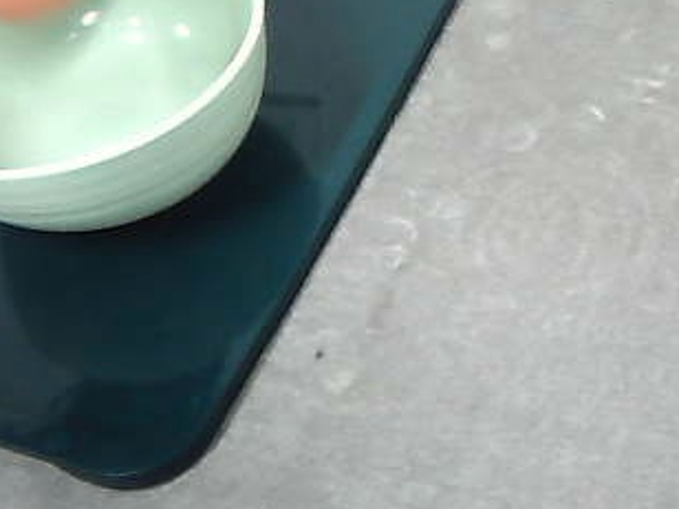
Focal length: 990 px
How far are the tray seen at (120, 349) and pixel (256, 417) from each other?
Approx. 5.4 cm.

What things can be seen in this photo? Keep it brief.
A pale green bowl, part of an orange object, a dark blue-green tray and a grey surface.

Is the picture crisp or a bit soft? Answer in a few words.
A bit soft and grainy.

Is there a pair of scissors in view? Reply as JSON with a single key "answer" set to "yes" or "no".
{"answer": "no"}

